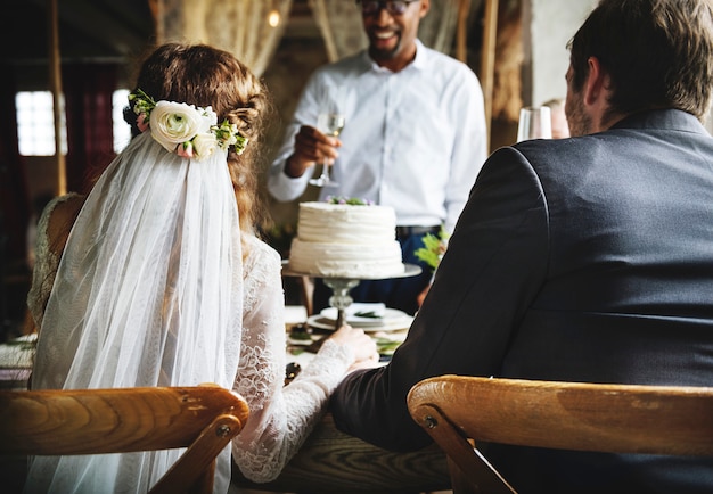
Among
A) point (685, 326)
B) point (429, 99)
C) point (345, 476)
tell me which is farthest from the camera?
point (429, 99)

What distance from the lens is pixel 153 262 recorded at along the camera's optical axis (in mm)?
1306

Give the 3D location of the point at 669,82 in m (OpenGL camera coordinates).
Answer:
(0.59, 0.31, -1.32)

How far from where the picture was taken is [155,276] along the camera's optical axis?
4.28 ft

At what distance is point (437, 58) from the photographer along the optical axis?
3.64 m

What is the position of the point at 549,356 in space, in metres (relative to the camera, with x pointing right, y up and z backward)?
(0.33, -0.19, -1.19)

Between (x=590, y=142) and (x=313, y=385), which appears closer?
(x=590, y=142)

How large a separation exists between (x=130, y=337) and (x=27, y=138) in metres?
12.8

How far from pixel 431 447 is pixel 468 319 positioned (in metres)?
0.41

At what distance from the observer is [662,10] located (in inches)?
50.9

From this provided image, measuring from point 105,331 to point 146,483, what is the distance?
289 millimetres

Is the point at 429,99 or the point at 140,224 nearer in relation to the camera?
the point at 140,224

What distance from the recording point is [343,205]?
7.41 ft

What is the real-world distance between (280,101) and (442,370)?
9.75 metres

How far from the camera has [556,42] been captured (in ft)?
14.2

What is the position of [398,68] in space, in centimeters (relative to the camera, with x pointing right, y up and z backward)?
(21, 92, -360)

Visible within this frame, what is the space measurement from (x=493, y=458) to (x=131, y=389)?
0.71m

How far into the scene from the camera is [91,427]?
0.94 metres

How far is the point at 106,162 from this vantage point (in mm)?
1494

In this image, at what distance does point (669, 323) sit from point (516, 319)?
25cm

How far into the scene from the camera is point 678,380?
3.79ft

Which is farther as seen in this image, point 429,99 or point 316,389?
point 429,99

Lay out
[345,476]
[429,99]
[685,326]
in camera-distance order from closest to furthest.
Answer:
1. [685,326]
2. [345,476]
3. [429,99]
